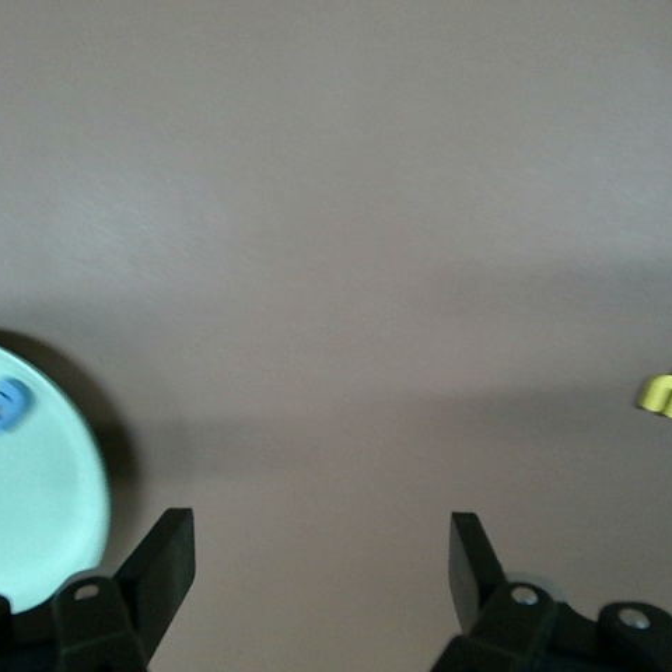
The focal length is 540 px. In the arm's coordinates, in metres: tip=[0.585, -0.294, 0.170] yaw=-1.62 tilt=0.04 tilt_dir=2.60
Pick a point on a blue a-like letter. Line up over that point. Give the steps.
Blue a-like letter: pixel (6, 403)
Spot straight below the gripper: (344, 407)
Offset right in the image ≈ -0.208 m
Offset up in the image ≈ 0.008 m
Image right, in the arm's axes = (cos(yaw), sin(yaw)) = (cos(-1.62), sin(-1.62)) = (-0.049, -0.999)
Image up, in the arm's axes = (-sin(yaw), cos(yaw)) = (0.999, -0.049)
Move = offset right * image right + offset up * image up = -0.208 * (-0.049, -0.999) + 0.008 * (0.999, -0.049) = (0.018, 0.207) m
New position = tip + move = (0.585, -0.294) + (0.018, 0.207) = (0.603, -0.087) m
Distance to move = sqrt(0.018^2 + 0.207^2) = 0.208 m
Already lined up (within 0.02 m)? 0.208 >= 0.02, so no
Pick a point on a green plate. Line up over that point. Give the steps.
Green plate: pixel (2, 506)
Spot straight below the gripper: (344, 407)
Offset right in the image ≈ -0.224 m
Offset up in the image ≈ -0.062 m
Image right, in the arm's axes = (cos(yaw), sin(yaw)) = (cos(-1.62), sin(-1.62)) = (-0.049, -0.999)
Image up, in the arm's axes = (-sin(yaw), cos(yaw)) = (0.999, -0.049)
Move = offset right * image right + offset up * image up = -0.224 * (-0.049, -0.999) + (-0.062) * (0.999, -0.049) = (-0.051, 0.227) m
New position = tip + move = (0.585, -0.294) + (-0.051, 0.227) = (0.534, -0.067) m
Distance to move = sqrt((-0.051)^2 + 0.227^2) = 0.233 m
Already lined up (within 0.02 m)? 0.233 >= 0.02, so no
